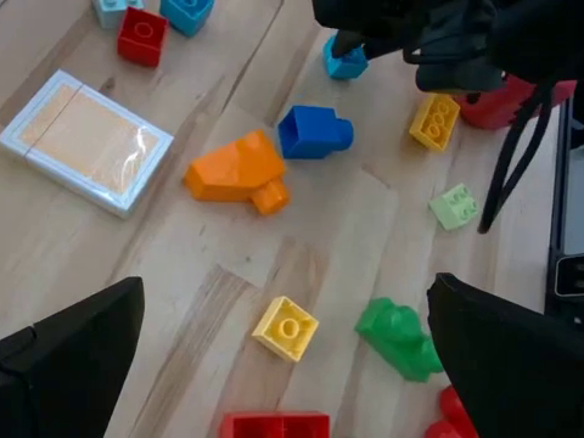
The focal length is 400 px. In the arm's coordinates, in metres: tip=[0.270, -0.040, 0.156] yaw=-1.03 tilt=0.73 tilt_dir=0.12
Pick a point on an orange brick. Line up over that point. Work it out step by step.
Orange brick: at (239, 169)
Going straight down, the gripper lands at: (177, 324)
Error right in the picture ≈ 0.033 m
Error up in the picture ≈ 0.105 m
Picture right, in the arm's axes = (cos(yaw), sin(yaw)) = (cos(-1.03), sin(-1.03)) = (0.515, -0.857)
Picture up, in the arm's axes = (-sin(yaw), cos(yaw)) = (0.857, 0.515)
Move = error right × picture right + error up × picture up = 0.033 × (0.515, -0.857) + 0.105 × (0.857, 0.515) = (0.107, 0.026) m
Target = tip + move = (0.270, -0.040) + (0.107, 0.026) = (0.377, -0.014) m
Distance to move = √(0.107² + 0.026²) = 0.110 m
Lined up to begin with (within 0.02 m)? 0.110 ≥ 0.02, so no
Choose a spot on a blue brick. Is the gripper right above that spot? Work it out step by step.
Blue brick: at (315, 132)
Going straight down, the gripper lands at: (177, 324)
Error right in the picture ≈ 0.096 m
Error up in the picture ≈ 0.148 m
Picture right, in the arm's axes = (cos(yaw), sin(yaw)) = (cos(-1.03), sin(-1.03)) = (0.515, -0.857)
Picture up, in the arm's axes = (-sin(yaw), cos(yaw)) = (0.857, 0.515)
Move = error right × picture right + error up × picture up = 0.096 × (0.515, -0.857) + 0.148 × (0.857, 0.515) = (0.176, -0.006) m
Target = tip + move = (0.270, -0.040) + (0.176, -0.006) = (0.446, -0.046) m
Distance to move = √(0.176² + (-0.006)²) = 0.176 m
Lined up (within 0.02 m)? 0.176 ≥ 0.02, so no
